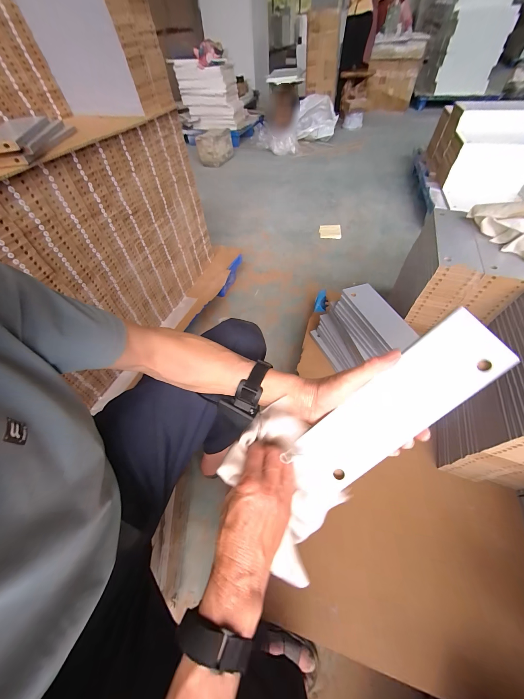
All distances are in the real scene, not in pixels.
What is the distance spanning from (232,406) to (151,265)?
0.663m

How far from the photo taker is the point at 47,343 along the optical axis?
0.731ft

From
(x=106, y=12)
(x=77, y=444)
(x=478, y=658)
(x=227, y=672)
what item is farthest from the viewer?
(x=106, y=12)

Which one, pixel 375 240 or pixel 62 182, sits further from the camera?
pixel 375 240

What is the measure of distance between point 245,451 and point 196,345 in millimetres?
165

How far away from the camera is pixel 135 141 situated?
64.5 cm

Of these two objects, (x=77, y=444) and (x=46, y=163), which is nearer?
(x=77, y=444)

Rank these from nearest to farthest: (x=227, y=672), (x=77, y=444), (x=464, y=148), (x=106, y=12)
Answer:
(x=227, y=672), (x=77, y=444), (x=106, y=12), (x=464, y=148)

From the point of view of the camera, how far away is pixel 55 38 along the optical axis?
595 millimetres

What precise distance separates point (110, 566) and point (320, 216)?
1750mm

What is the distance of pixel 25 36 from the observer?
1.859 ft

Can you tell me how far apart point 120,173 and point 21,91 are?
0.957ft

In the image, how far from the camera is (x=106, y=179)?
60.8 cm

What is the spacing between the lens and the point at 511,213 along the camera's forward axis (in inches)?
19.65

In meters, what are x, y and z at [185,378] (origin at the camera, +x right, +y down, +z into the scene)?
(-0.112, 0.042, 0.362)

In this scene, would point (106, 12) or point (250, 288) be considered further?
point (250, 288)

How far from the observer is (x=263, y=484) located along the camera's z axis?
0.952ft

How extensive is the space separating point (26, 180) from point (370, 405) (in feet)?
2.370

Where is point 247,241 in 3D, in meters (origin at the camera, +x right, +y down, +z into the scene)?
(-0.088, -0.679, 1.518)

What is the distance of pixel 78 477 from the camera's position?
0.270 m

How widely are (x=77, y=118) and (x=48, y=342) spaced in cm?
90.1

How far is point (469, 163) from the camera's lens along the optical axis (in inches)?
49.19

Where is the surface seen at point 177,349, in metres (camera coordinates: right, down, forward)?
(-0.121, -0.001, 0.353)
